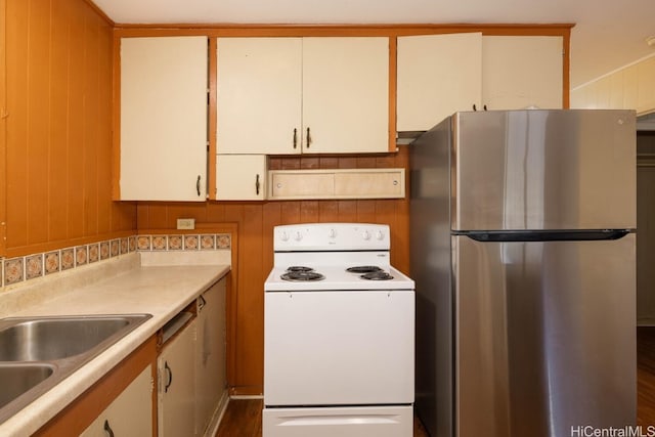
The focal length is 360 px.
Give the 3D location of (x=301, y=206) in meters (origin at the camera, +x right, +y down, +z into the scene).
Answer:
(-0.17, -0.08, 2.39)

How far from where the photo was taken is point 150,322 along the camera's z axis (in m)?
1.19

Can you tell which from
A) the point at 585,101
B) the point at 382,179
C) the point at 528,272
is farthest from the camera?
the point at 585,101

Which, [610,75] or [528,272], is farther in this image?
[610,75]

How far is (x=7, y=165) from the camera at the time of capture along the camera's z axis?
1311mm

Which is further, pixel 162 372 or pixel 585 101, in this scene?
pixel 585 101

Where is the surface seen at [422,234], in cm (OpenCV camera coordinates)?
(55, 9, 207)

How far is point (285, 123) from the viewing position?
2053 millimetres

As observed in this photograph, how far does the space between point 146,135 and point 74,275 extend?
0.84 metres

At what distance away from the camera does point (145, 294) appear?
5.24ft

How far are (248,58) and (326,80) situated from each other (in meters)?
0.47

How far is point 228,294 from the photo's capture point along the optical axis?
7.77ft

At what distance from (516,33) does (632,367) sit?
1809 mm

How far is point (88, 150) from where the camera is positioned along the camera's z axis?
1.81 metres

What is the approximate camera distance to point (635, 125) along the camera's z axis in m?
1.54

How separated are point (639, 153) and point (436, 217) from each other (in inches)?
146

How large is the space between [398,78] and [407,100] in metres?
0.14

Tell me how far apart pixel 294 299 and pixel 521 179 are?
1.12 m

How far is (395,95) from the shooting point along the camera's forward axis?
206 centimetres

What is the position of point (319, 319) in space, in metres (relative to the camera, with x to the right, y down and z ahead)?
(-0.04, 0.47, 1.65)

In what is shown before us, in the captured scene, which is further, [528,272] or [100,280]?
[100,280]

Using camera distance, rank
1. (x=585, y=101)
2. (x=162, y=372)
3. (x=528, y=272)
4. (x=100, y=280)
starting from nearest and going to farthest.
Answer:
(x=162, y=372)
(x=528, y=272)
(x=100, y=280)
(x=585, y=101)

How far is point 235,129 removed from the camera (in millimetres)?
2057
